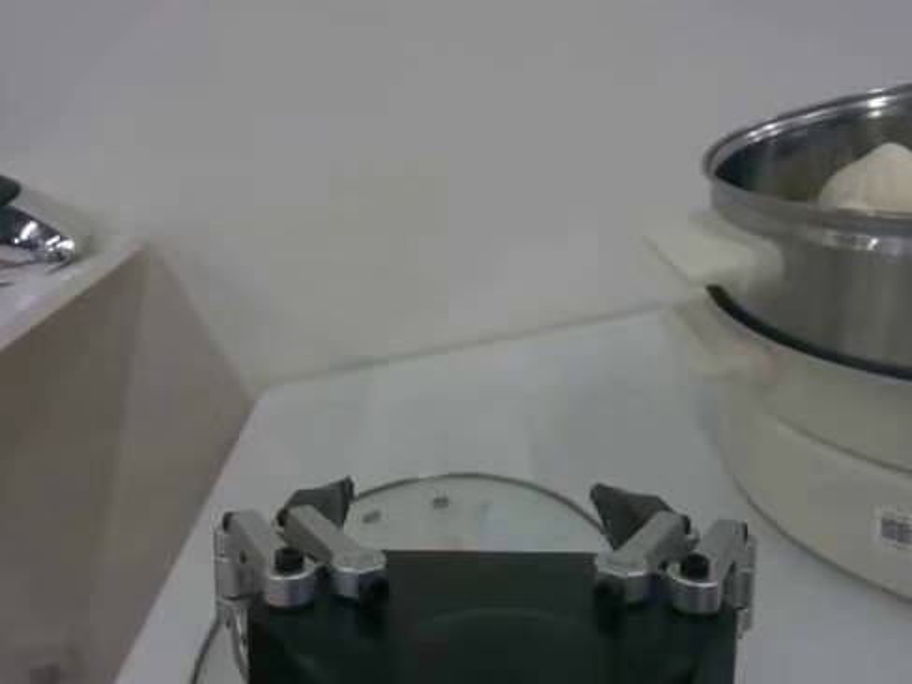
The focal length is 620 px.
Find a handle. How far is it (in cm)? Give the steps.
Location: (720, 354)
Edges: (694, 371), (731, 327)
Apparent size = √((731 - 694)² + (371 - 327)²) = 57 px
True size ≈ 3.4 cm
Distance = focal length · true size / apparent size = 620 · 3.4 / 57 = 37.0 cm
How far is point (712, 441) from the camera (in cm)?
47.4
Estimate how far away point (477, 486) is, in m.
0.477
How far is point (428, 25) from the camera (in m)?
0.556
